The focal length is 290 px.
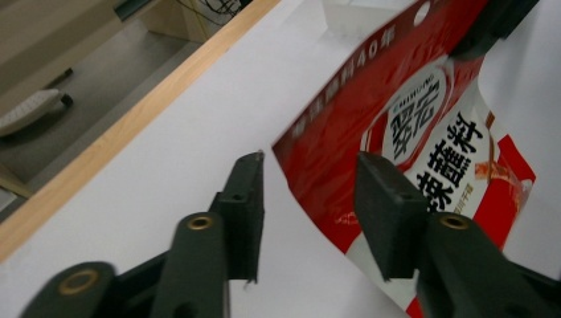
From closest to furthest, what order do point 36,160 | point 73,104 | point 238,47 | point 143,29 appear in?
point 238,47 < point 36,160 < point 73,104 < point 143,29

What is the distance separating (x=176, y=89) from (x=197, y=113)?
10.6 cm

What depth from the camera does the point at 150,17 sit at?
5.834ft

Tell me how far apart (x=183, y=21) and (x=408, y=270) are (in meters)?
1.849

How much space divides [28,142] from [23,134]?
0.319ft

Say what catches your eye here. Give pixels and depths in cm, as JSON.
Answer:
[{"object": "packet", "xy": [410, 113], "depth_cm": 16.3}]

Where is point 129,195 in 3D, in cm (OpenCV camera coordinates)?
(-17.4, 4.2, 32.7)

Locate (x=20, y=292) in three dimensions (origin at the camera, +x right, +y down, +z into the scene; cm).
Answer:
(-25.8, 13.2, 28.4)

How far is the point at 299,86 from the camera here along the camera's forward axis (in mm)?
374

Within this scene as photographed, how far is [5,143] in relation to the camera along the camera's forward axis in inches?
58.72

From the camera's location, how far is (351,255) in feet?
0.508

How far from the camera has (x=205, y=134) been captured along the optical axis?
35.9 cm

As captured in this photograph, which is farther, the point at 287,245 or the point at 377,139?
the point at 287,245

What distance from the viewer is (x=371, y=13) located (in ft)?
1.209

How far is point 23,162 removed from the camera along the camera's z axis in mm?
1378

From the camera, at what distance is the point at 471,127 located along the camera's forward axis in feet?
0.655

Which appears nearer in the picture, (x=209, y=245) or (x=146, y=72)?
(x=209, y=245)

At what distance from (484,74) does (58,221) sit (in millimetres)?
513
